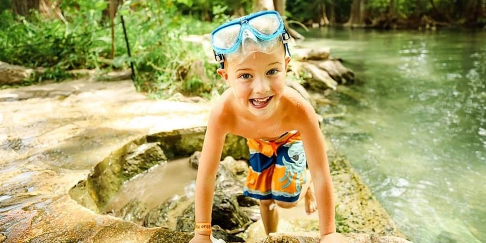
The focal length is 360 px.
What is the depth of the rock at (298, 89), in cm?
460.5
